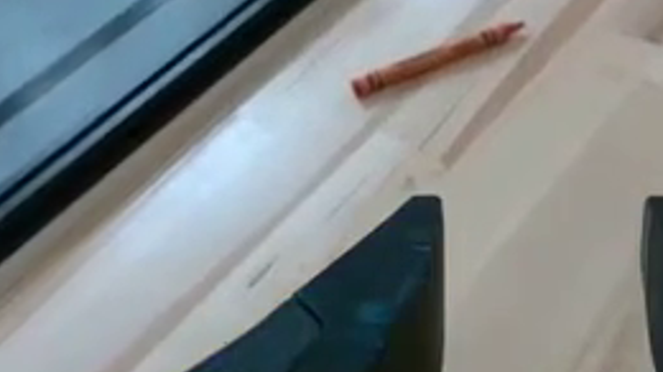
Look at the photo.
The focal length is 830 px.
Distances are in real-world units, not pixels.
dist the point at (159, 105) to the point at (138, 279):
95 millimetres
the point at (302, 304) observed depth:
76 millimetres
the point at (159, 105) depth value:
428 millimetres
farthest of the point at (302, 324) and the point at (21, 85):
the point at (21, 85)
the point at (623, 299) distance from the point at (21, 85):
1903 millimetres
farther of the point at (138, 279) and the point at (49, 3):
the point at (49, 3)
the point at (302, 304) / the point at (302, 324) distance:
4 millimetres
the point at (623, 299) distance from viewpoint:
303 millimetres
